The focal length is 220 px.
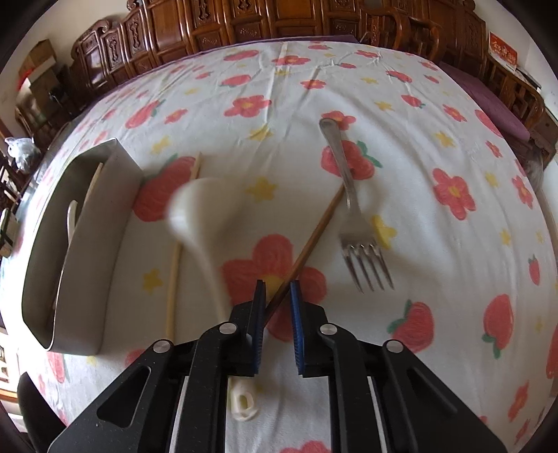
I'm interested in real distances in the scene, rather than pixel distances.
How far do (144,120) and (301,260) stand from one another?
330 millimetres

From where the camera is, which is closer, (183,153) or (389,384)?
(389,384)

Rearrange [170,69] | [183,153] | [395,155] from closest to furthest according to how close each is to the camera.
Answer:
[395,155] < [183,153] < [170,69]

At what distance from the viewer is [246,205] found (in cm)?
16.0

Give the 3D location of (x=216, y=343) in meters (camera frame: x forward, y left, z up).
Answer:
(0.068, 0.022, -0.039)

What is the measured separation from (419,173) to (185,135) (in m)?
0.250

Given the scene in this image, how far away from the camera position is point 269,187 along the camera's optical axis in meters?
0.165

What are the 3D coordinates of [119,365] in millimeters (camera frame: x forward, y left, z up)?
(113, 128, -105)

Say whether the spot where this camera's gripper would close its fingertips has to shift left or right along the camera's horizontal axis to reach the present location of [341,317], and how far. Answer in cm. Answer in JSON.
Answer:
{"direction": "right", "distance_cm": 3.7}

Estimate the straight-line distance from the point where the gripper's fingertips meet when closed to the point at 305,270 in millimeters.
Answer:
22

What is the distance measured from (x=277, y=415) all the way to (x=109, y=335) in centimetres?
14.6

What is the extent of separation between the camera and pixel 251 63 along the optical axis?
0.300 meters

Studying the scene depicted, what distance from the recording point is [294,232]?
5.75 inches

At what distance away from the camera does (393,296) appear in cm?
11.9

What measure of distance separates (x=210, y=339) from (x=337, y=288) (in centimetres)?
8.4

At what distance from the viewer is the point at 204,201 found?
14.4 centimetres

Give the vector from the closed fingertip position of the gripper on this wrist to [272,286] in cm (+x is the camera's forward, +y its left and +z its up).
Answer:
(0.3, 0.4, 0.4)

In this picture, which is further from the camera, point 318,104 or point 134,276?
point 318,104

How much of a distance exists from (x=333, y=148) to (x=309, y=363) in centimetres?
16.6

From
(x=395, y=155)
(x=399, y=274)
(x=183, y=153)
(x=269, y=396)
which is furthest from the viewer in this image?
(x=183, y=153)

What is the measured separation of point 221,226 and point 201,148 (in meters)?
0.101

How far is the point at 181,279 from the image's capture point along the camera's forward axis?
0.461 feet

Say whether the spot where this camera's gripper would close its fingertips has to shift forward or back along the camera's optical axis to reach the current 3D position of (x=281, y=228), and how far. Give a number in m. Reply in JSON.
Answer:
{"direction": "forward", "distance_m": 0.019}

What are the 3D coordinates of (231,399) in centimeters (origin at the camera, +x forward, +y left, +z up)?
(10.1, 2.8, -10.0)

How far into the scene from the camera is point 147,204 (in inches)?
6.93

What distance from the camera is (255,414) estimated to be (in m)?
0.097

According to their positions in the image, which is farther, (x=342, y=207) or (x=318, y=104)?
(x=318, y=104)
